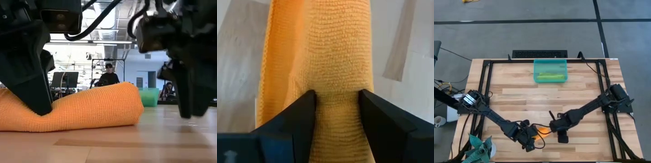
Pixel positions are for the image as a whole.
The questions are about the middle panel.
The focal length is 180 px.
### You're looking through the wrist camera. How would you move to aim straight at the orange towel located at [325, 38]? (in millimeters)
Left: 6 mm; up: 37 mm.

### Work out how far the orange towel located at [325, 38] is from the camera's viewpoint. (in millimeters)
98 mm.

